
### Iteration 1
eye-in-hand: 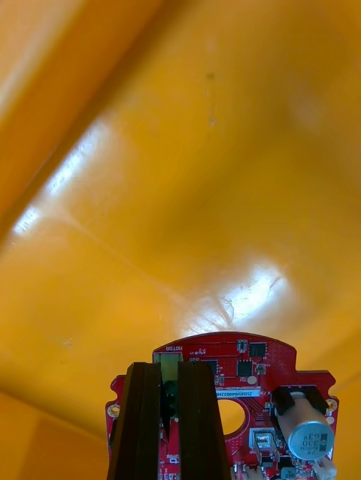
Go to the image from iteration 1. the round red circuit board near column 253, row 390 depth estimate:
12.1 centimetres

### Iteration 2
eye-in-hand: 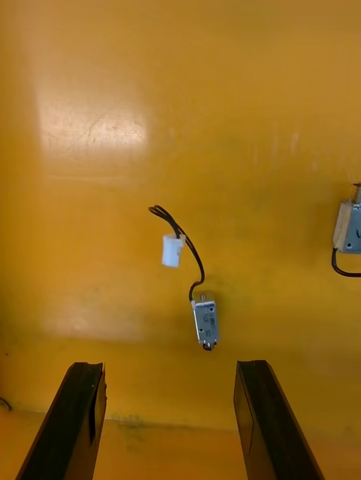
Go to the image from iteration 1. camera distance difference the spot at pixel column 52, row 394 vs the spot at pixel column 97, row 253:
4.7 centimetres
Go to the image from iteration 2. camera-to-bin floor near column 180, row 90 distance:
11.8 centimetres
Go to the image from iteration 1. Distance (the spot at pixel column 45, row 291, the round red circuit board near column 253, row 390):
12.9 centimetres
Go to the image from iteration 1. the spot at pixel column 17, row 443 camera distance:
20.2 centimetres
